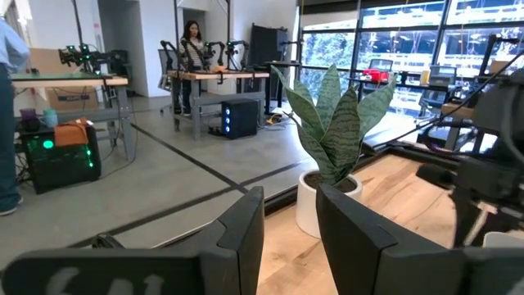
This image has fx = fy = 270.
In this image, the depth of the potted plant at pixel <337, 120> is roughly 31.6 centimeters.
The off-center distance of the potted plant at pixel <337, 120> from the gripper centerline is 7.6 centimeters right.
